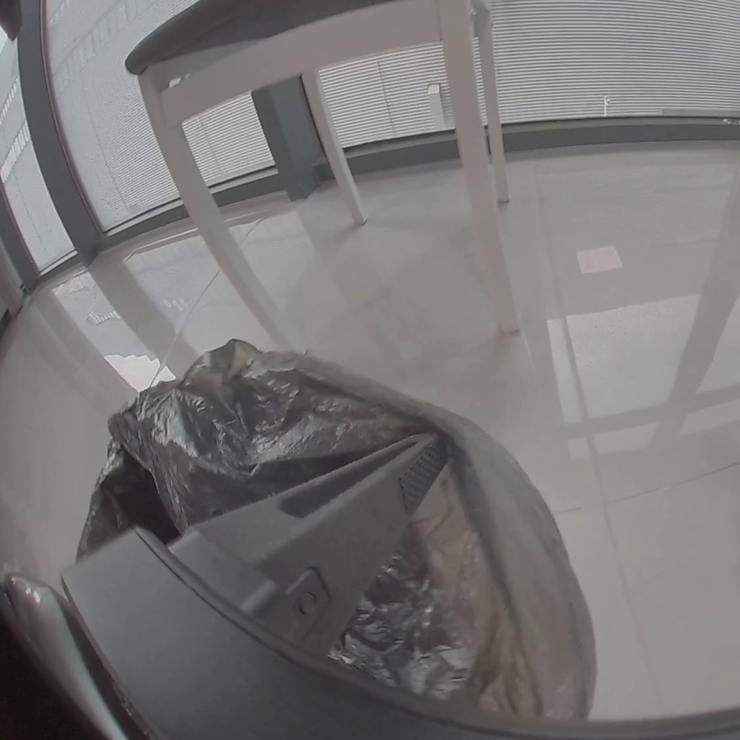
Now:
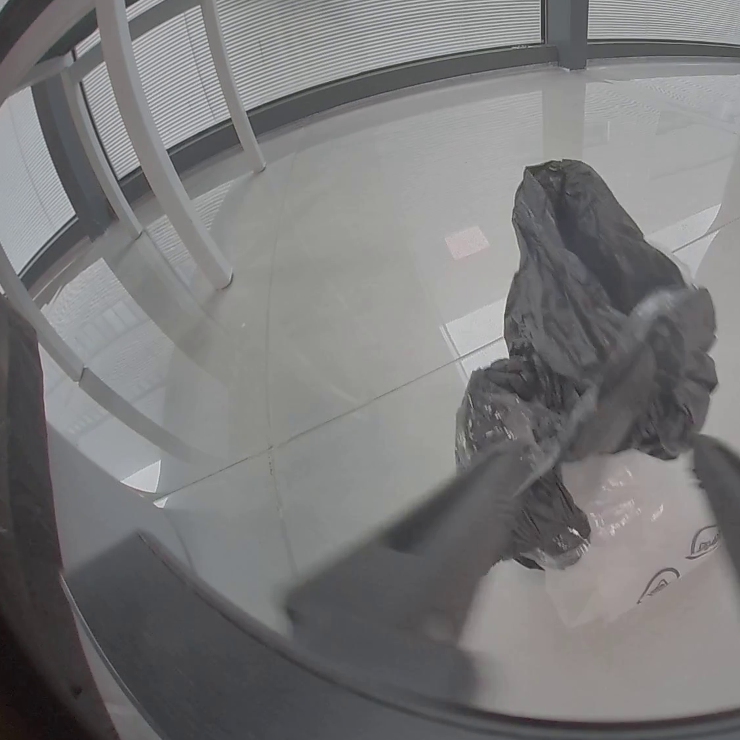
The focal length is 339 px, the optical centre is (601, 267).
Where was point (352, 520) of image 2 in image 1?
[683, 567]
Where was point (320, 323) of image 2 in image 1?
[633, 401]
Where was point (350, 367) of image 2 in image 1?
[670, 448]
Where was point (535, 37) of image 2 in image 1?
out of view
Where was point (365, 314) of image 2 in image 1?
[674, 403]
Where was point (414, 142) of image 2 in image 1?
[662, 217]
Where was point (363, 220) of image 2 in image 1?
[644, 301]
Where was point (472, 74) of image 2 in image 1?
[686, 138]
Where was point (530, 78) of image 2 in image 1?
out of view
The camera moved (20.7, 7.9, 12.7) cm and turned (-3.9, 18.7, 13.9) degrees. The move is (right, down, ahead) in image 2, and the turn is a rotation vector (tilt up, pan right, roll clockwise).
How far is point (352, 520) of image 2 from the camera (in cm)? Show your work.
Same point in image 1: (683, 567)
Lens distortion: too large to triangulate
Estimated depth ≈ 15.1 cm
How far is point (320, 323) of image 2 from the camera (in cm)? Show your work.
Same point in image 1: (633, 401)
Lens distortion: too large to triangulate
Estimated depth ≈ 25.6 cm
